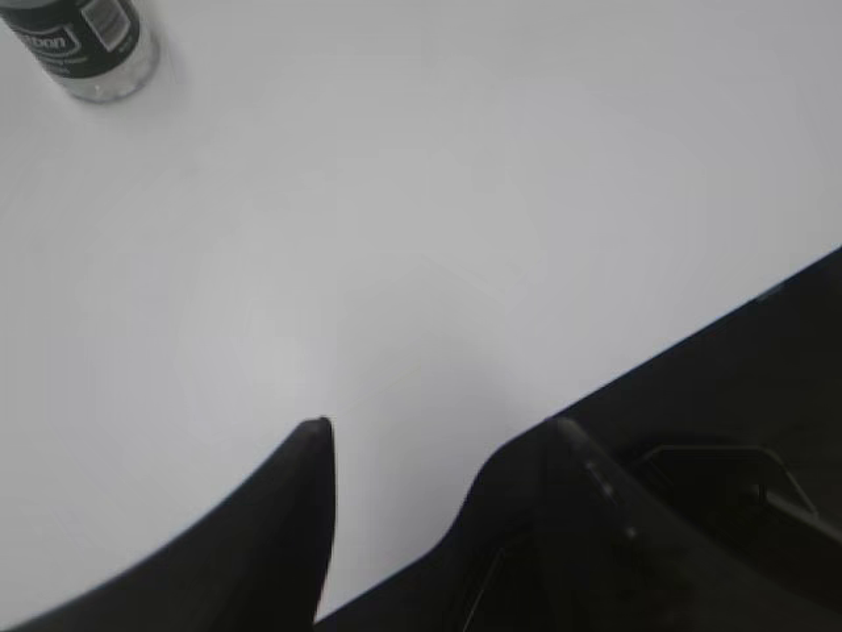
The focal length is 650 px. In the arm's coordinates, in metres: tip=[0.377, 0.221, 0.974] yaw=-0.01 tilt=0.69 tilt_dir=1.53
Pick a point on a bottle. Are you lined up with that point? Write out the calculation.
Bottle: at (95, 45)
Going straight down, the gripper lands at: (415, 491)
Error right in the image: about -0.161 m
Error up in the image: about 0.208 m
Image right, in the arm's axes = (cos(yaw), sin(yaw)) = (cos(-0.01), sin(-0.01)) = (1.000, -0.010)
Image up, in the arm's axes = (-sin(yaw), cos(yaw)) = (0.010, 1.000)
Move = error right * image right + error up * image up = -0.161 * (1.000, -0.010) + 0.208 * (0.010, 1.000) = (-0.159, 0.210) m
Goal = tip + move = (0.377, 0.221) + (-0.159, 0.210) = (0.218, 0.431) m
Length of the move = sqrt((-0.159)^2 + 0.210^2) = 0.263 m
Lined up (within 0.02 m)? 0.263 >= 0.02, so no
